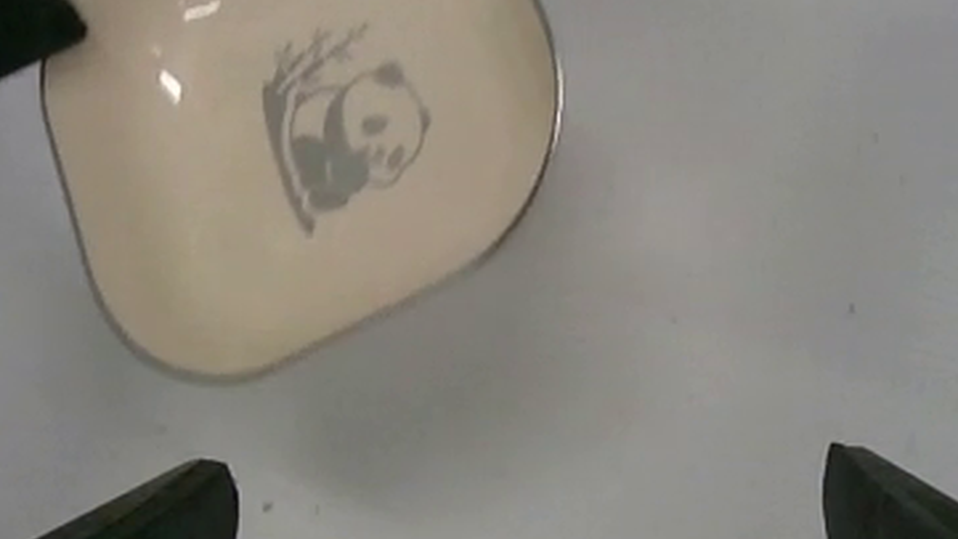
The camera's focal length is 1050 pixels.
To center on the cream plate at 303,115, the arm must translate left.
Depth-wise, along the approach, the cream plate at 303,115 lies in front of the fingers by 6.3 in.
